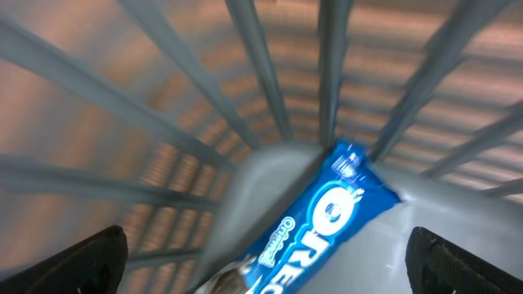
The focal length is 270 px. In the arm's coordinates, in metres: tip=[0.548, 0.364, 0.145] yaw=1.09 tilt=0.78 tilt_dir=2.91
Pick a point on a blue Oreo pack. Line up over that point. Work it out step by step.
Blue Oreo pack: pixel (322, 220)
Where the gripper would land: (287, 236)
Gap right in the image ≈ 0.021 m
Gap up in the image ≈ 0.009 m
Image right, in the arm's axes = (cos(yaw), sin(yaw)) = (cos(1.09), sin(1.09)) = (0.462, 0.887)
Image up, in the arm's axes = (-sin(yaw), cos(yaw)) = (-0.887, 0.462)
Move = gap right * image right + gap up * image up = 0.021 * (0.462, 0.887) + 0.009 * (-0.887, 0.462) = (0.002, 0.023) m
Target = tip + move = (0.548, 0.364) + (0.002, 0.023) = (0.550, 0.387) m
Length of the move = sqrt(0.002^2 + 0.023^2) = 0.023 m
Lined up before the move (within 0.02 m)? 0.023 >= 0.02, so no
